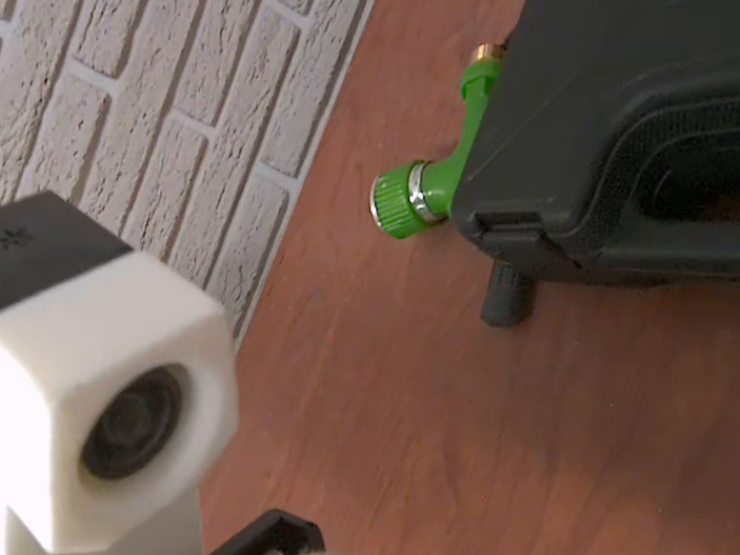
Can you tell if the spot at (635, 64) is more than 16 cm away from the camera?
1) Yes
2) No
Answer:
1
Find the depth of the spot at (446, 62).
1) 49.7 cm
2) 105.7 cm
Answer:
1
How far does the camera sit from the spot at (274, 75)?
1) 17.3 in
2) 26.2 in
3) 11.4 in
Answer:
2
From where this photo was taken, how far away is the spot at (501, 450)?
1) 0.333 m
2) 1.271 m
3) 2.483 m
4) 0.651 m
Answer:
1
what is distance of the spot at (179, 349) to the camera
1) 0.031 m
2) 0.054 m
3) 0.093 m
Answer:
3
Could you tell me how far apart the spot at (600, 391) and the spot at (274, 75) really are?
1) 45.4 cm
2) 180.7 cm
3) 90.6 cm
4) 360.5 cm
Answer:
1
